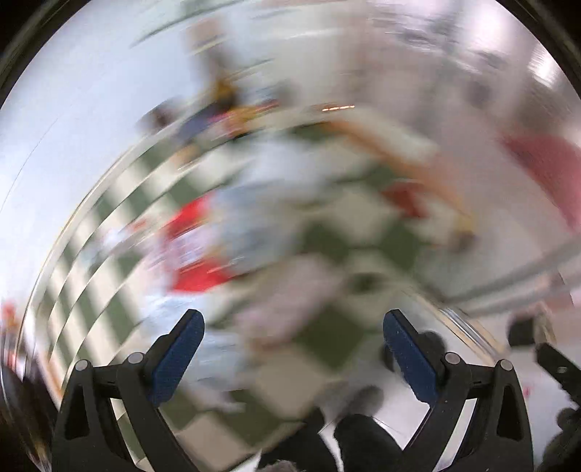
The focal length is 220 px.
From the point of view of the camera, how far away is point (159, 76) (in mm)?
298

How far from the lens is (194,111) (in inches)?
17.22

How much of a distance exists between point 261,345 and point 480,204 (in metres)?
0.623

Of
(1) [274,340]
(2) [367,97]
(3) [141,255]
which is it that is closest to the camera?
(1) [274,340]

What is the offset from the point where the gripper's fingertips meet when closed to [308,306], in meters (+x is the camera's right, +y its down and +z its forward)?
(0.023, 0.045, 0.158)

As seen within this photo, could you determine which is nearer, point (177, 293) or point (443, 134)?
point (177, 293)

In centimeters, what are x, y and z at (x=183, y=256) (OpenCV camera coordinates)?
(-17.4, 1.6, 33.4)

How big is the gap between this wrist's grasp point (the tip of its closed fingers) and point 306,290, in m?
0.169

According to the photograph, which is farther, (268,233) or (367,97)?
(367,97)

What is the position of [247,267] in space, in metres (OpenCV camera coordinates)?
(-0.063, 0.030, 0.317)

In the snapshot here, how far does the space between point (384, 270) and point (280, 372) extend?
7.83 inches

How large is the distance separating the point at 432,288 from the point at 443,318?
0.220m

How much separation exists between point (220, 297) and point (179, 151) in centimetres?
34.8

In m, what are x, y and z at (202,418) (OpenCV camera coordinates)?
(-0.132, 0.254, 0.240)

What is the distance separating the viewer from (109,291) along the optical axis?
325 mm

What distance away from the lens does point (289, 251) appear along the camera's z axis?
1.051 ft

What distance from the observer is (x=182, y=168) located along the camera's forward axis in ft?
1.350

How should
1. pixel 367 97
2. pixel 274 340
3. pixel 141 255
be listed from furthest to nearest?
pixel 367 97
pixel 141 255
pixel 274 340

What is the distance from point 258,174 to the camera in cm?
38.3

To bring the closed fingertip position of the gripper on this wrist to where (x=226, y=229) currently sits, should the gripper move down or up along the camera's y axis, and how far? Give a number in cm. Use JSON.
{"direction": "up", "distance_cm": 6.2}

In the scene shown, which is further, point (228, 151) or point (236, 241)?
point (228, 151)

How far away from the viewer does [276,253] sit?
322mm

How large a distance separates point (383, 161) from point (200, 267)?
36.7cm

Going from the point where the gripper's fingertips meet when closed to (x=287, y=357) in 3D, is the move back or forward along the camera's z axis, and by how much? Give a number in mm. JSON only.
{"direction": "forward", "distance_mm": 135}

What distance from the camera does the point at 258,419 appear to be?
236 mm

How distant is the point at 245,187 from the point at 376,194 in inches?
8.69

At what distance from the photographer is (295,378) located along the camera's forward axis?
0.255 metres
